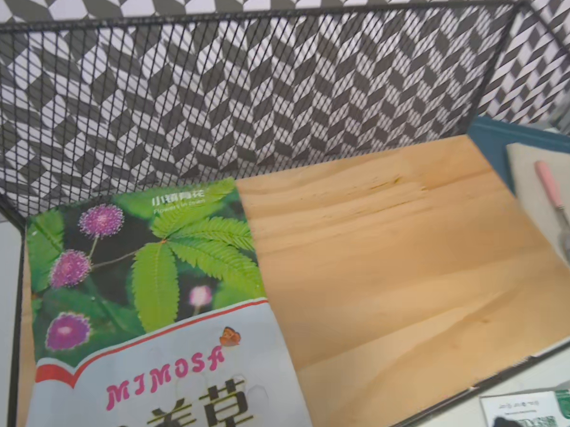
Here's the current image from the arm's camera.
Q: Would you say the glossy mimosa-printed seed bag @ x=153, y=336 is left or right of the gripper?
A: left
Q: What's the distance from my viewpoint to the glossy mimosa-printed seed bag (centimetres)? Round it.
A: 14
